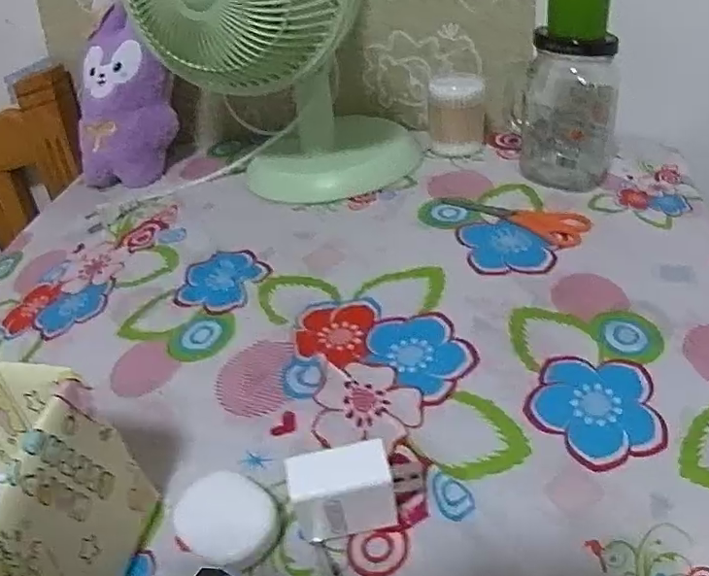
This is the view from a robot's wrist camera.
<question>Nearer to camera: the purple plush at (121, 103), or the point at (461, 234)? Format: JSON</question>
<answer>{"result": "point at (461, 234)"}</answer>
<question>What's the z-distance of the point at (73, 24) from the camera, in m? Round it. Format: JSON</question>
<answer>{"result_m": 0.65}</answer>
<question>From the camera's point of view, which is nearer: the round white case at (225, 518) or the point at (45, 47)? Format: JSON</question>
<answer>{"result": "round white case at (225, 518)"}</answer>
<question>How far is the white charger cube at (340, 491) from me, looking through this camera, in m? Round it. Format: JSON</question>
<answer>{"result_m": 0.24}</answer>
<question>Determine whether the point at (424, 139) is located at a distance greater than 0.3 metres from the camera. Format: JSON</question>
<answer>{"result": true}</answer>
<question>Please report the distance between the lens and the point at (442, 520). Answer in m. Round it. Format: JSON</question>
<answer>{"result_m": 0.26}</answer>
